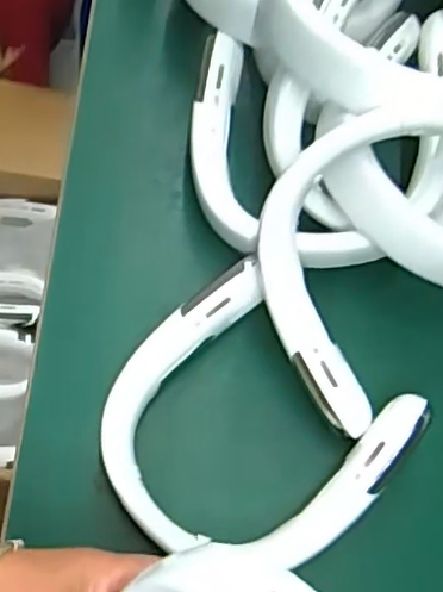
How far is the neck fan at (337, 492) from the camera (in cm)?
52.0
